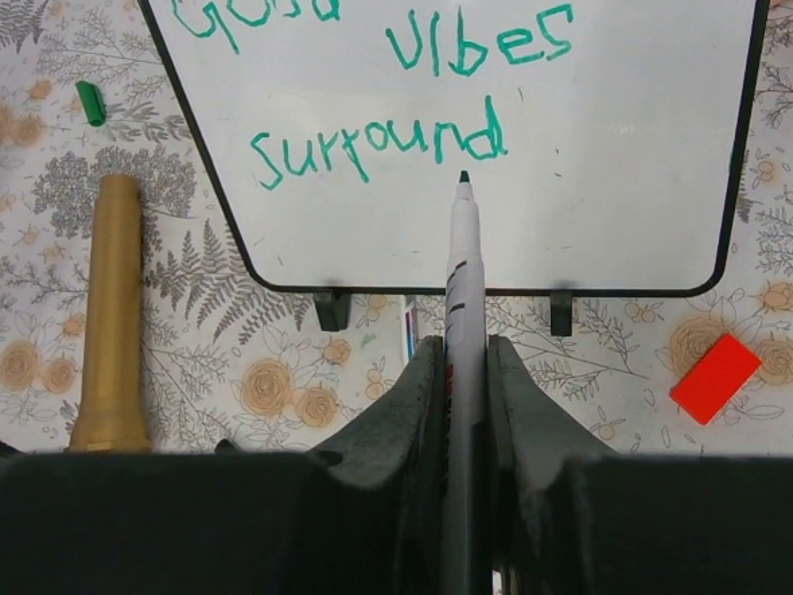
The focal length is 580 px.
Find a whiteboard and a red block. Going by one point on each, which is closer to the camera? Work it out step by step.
Whiteboard: pixel (566, 57), depth: about 27.2 cm
Red block: pixel (723, 369), depth: about 33.8 cm
Comparison: 27.2 < 33.8
Answer: whiteboard
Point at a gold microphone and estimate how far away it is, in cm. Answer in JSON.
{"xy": [109, 430], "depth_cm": 38.0}
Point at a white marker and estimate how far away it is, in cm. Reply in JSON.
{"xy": [466, 339], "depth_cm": 13.1}
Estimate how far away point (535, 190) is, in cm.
31.6
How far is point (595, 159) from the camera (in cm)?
29.9
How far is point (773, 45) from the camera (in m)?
0.385
